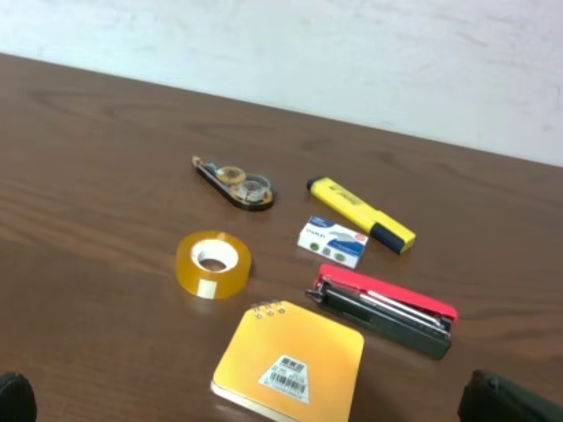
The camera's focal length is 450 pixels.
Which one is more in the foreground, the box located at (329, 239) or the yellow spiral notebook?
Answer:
Pretty sure it's the yellow spiral notebook.
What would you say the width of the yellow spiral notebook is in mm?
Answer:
I'd put it at 78mm.
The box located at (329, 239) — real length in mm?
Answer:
Around 53mm, longest side.
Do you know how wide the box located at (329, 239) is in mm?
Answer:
Best guess: 30mm.
